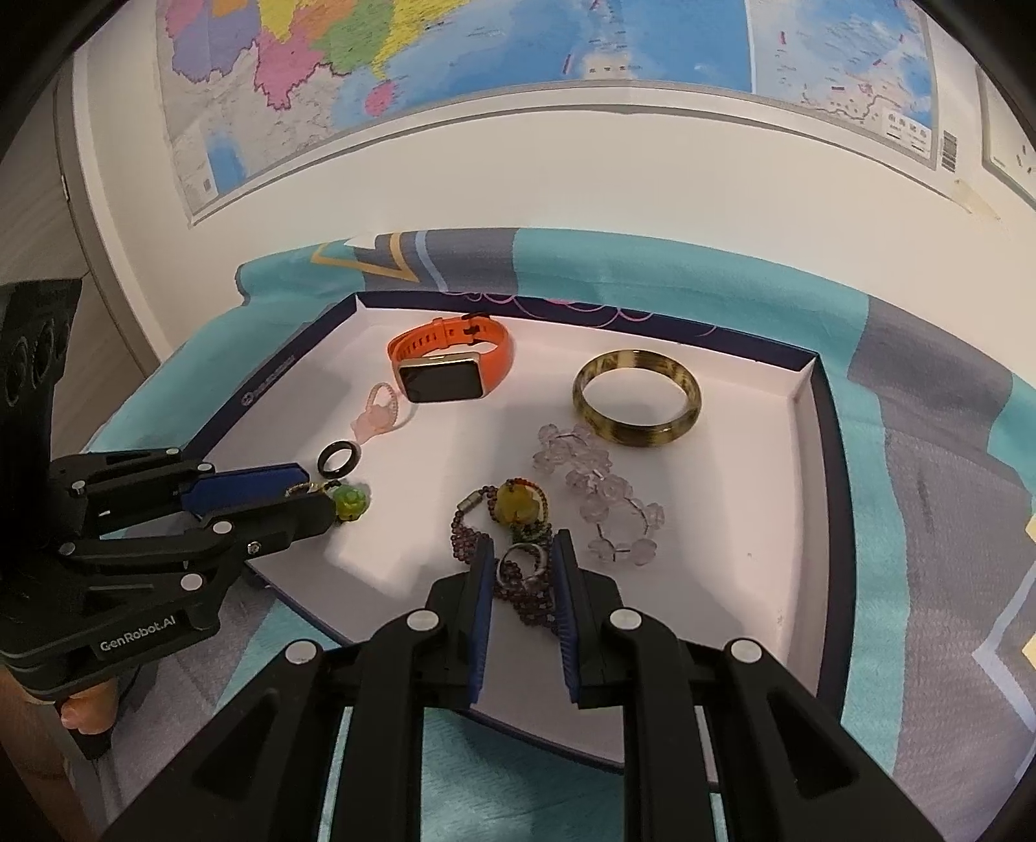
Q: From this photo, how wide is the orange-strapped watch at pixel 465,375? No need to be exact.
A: 0.06 m
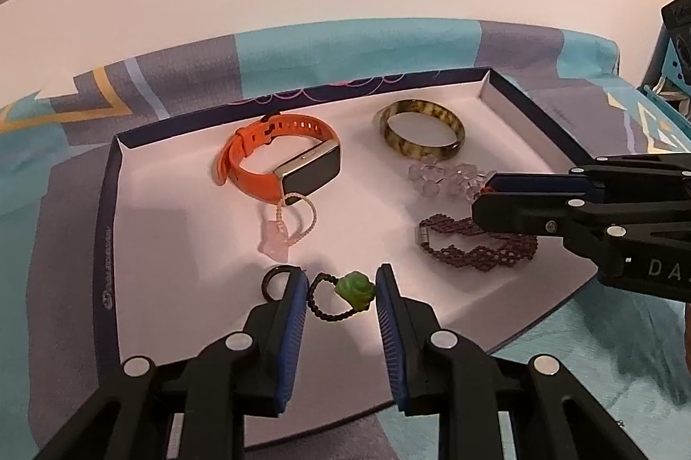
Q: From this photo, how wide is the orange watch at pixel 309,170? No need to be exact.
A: 0.07 m
